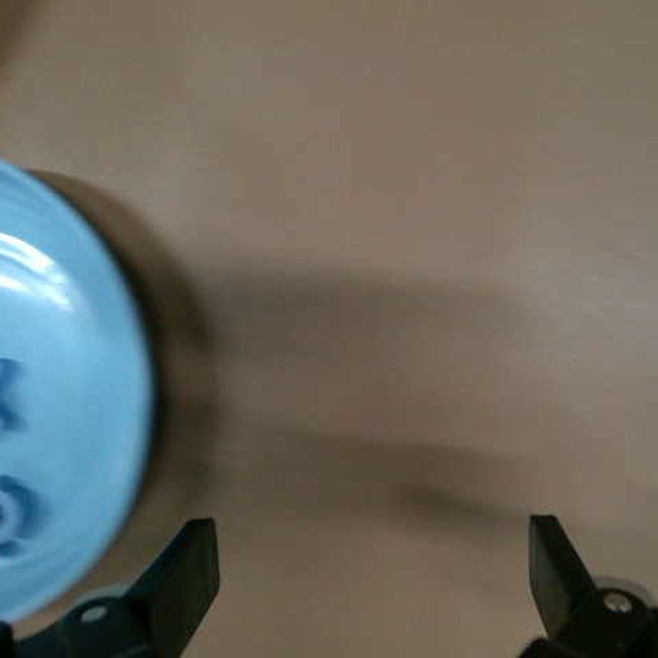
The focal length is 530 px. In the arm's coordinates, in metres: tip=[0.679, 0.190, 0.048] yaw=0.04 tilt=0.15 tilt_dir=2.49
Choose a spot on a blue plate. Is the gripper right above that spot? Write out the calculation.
Blue plate: at (59, 373)
Going straight down, the gripper lands at: (394, 478)
Gap right in the picture ≈ -0.140 m
Gap up in the picture ≈ 0.043 m
Picture right, in the arm's axes = (cos(yaw), sin(yaw)) = (cos(0.04), sin(0.04)) = (0.999, 0.040)
Picture up, in the arm's axes = (-sin(yaw), cos(yaw)) = (-0.040, 0.999)
Move = gap right · picture right + gap up · picture up = -0.140 · (0.999, 0.040) + 0.043 · (-0.040, 0.999) = (-0.142, 0.037) m
New position = tip + move = (0.679, 0.190) + (-0.142, 0.037) = (0.537, 0.227) m
Length of the move = √((-0.142)² + 0.037²) = 0.147 m
Lined up (within 0.02 m)? 0.147 ≥ 0.02, so no
